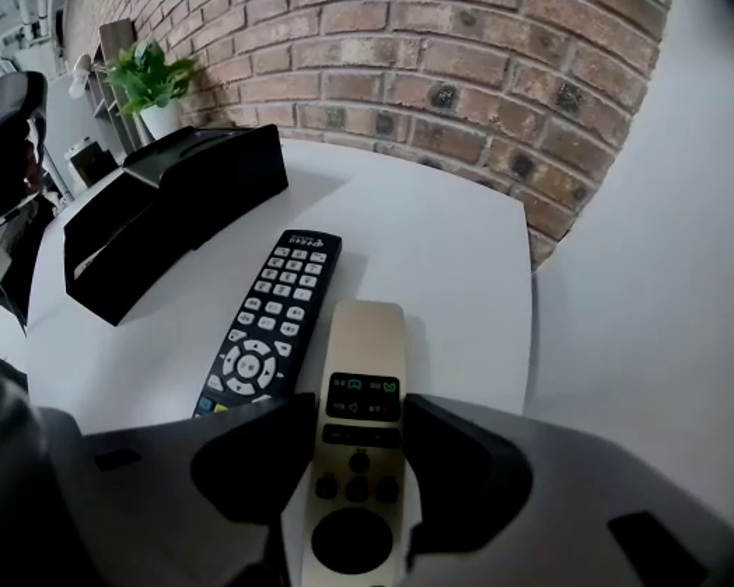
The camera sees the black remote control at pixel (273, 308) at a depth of 121mm.
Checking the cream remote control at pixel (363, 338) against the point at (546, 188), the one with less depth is the cream remote control at pixel (363, 338).
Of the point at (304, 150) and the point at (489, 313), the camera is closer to the point at (489, 313).
